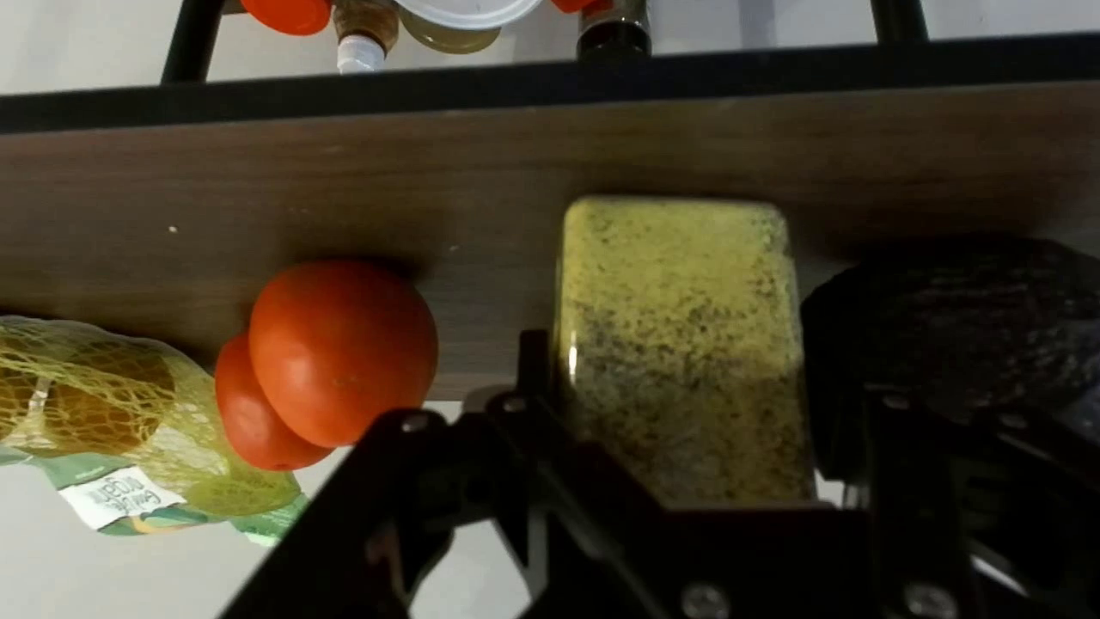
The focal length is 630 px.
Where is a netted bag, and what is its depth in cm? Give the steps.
Location: (105, 394)
Opposite edges: (131, 462), (169, 348)
Size in the image = sqrt((169 - 131)^2 + (462 - 348)^2) = 120 px
Actual size: about 5.3 cm
Depth = focal length * actual size / size in the image = 630 * 5.3 / 120 = 27.8 cm
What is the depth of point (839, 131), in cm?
13.3
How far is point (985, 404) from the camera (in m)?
0.148
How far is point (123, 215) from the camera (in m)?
0.179
